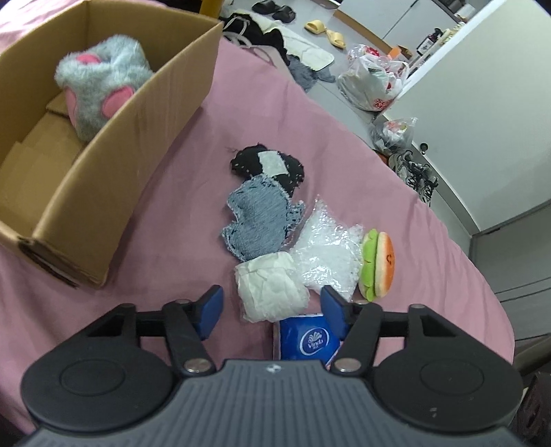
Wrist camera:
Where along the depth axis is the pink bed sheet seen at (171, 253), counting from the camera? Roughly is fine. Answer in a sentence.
The camera sees the pink bed sheet seen at (171, 253) at a depth of 16 cm.
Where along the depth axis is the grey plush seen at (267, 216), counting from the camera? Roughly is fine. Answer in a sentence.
The camera sees the grey plush seen at (267, 216) at a depth of 17 cm.
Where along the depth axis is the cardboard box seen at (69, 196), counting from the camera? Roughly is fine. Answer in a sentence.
The camera sees the cardboard box seen at (69, 196) at a depth of 7 cm.
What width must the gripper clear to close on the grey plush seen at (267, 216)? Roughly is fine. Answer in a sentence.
The estimated width of the grey plush seen at (267, 216) is 5 cm.
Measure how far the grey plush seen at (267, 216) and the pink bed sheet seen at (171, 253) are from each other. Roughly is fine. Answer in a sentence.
Between the grey plush seen at (267, 216) and the pink bed sheet seen at (171, 253), the distance is 7 cm.
